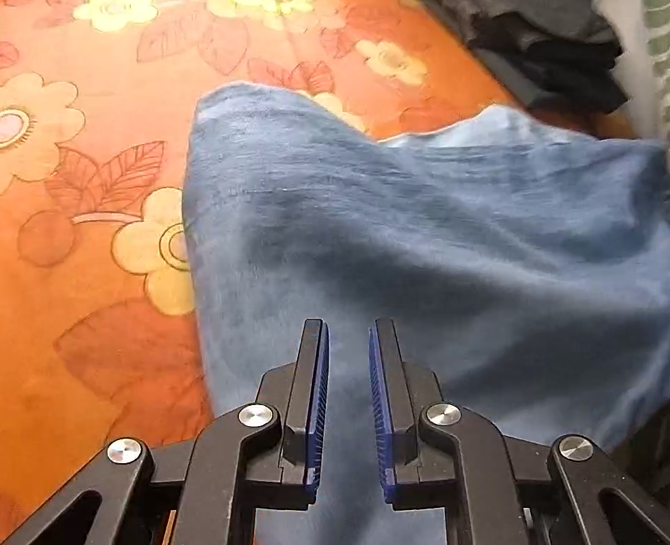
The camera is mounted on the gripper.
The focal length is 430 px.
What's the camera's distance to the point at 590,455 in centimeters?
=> About 6.4 cm.
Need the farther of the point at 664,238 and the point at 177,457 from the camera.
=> The point at 664,238, I'd say.
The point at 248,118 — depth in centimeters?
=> Somewhere near 18.2 cm.
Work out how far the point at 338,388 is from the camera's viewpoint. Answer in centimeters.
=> Its depth is about 16.2 cm.
